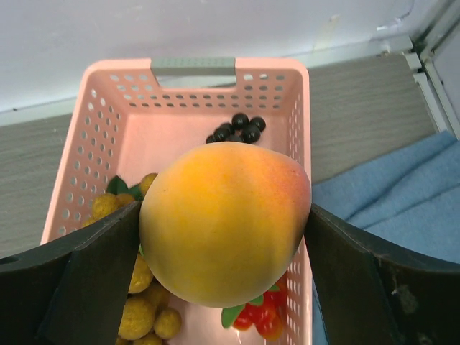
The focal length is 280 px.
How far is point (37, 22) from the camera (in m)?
0.269
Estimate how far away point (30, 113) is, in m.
0.360
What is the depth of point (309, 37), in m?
0.340
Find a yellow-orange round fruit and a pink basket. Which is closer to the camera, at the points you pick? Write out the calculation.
Yellow-orange round fruit: at (224, 219), depth: about 10.9 cm
Pink basket: at (194, 66), depth: about 25.5 cm
Comparison: 10.9 < 25.5
Closer: yellow-orange round fruit
